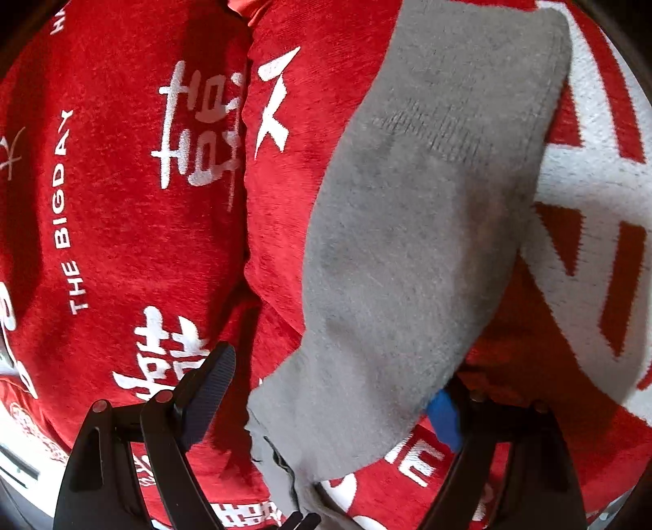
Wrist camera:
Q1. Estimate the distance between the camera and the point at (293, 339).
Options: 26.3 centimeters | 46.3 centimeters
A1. 26.3 centimeters

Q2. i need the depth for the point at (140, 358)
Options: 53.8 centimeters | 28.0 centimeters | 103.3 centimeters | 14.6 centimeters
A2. 28.0 centimeters

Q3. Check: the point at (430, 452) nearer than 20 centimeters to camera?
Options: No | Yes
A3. Yes

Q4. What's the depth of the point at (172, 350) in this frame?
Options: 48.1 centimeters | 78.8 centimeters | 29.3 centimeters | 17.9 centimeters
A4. 29.3 centimeters

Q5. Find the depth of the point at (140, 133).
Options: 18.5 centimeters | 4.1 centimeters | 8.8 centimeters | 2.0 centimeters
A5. 18.5 centimeters

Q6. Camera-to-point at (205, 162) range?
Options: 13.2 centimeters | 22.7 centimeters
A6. 22.7 centimeters

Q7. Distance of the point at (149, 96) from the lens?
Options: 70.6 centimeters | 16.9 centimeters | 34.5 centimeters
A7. 16.9 centimeters

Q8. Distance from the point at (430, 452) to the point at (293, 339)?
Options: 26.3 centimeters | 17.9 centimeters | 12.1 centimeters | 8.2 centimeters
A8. 17.9 centimeters

